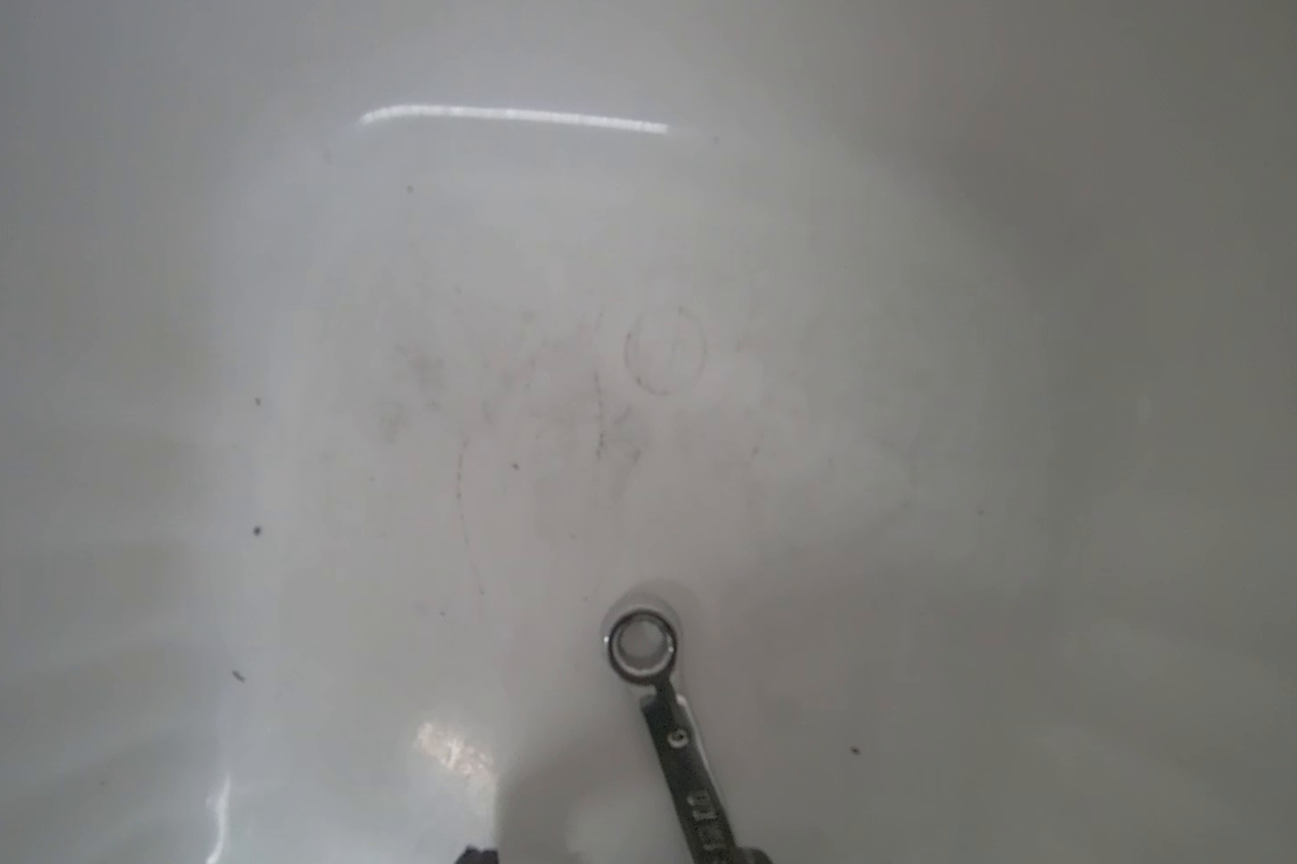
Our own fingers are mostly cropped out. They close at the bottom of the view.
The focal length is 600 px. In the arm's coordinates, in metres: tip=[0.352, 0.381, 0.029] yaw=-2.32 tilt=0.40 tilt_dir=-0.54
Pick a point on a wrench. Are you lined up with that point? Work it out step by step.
Wrench: at (682, 755)
Where the gripper would land: (624, 833)
Error right in the picture ~ 0.010 m
Error up in the picture ~ 0.014 m
Picture right, in the arm's axes = (cos(yaw), sin(yaw)) = (cos(-2.32), sin(-2.32)) = (-0.681, -0.732)
Picture up, in the arm's axes = (-sin(yaw), cos(yaw)) = (0.732, -0.681)
Move = error right * picture right + error up * picture up = 0.010 * (-0.681, -0.732) + 0.014 * (0.732, -0.681) = (0.003, -0.017) m
Goal = tip + move = (0.352, 0.381) + (0.003, -0.017) = (0.355, 0.364) m
Distance to move = sqrt(0.003**2 + (-0.017)**2) = 0.017 m
Lined up (within 0.02 m)? 0.017 < 0.02, so yes
